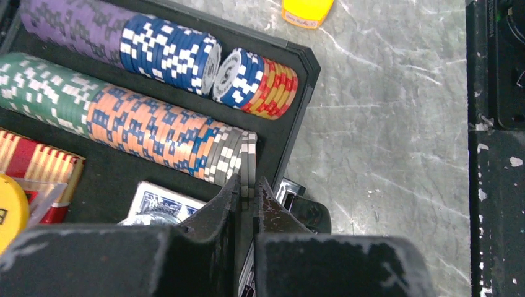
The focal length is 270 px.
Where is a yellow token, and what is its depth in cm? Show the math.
Pixel: (305, 12)
Edges: (282, 14), (327, 14)
Span in pixels = 327 - 282 = 45 px
True span ≈ 3.7 cm
Distance from the camera = focal length · true span / span in pixels = 270 · 3.7 / 45 = 22.2 cm
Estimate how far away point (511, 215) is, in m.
0.228
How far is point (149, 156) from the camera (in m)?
0.166
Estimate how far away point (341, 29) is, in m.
0.237
